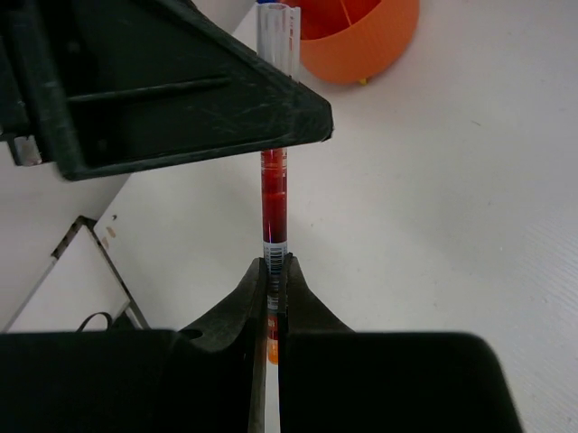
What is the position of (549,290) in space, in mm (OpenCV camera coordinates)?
(205, 56, 279)

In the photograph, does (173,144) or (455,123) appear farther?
(455,123)

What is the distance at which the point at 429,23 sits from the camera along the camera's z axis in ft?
1.292

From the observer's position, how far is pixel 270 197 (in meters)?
0.133

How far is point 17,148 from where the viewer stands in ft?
0.360

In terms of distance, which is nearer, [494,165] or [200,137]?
[200,137]

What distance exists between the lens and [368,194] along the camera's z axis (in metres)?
0.374

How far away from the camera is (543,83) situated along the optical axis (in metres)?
0.322

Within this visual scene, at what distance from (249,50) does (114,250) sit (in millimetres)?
515

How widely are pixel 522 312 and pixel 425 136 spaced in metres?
0.183

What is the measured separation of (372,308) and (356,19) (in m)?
0.291

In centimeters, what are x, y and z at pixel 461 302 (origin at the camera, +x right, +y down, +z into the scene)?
(14.8, 7.2, 30.6)

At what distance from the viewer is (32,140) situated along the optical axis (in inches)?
4.32

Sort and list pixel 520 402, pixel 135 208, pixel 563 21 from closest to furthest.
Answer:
pixel 520 402 < pixel 563 21 < pixel 135 208

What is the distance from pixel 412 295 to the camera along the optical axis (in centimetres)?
32.7

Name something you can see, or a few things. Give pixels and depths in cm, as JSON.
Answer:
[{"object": "red-white pen", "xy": [274, 194], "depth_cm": 13.3}, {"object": "orange cup", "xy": [365, 41], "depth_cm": 33.9}]

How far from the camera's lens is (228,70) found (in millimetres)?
117

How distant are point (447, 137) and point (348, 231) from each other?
13.5 cm
